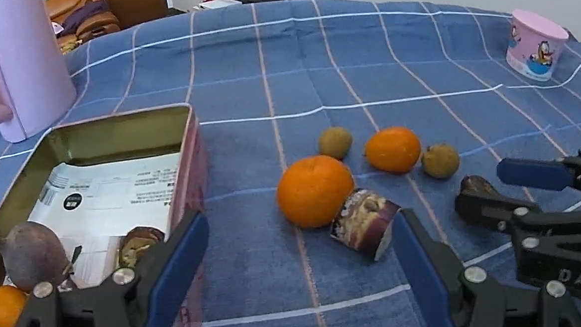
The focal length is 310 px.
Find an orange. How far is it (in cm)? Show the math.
Position in the image: (313, 188)
Edge pixels: (291, 221), (333, 158)
Size in pixels = √((333 - 291)² + (221 - 158)²) = 76 px
Physical size ≈ 4.4 cm
Depth = focal length × physical size / size in pixels = 310 × 4.4 / 76 = 17.9 cm
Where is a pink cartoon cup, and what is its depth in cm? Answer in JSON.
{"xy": [537, 40], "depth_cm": 31.7}
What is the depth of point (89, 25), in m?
2.408
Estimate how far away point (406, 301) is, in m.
0.136
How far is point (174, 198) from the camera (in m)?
0.143
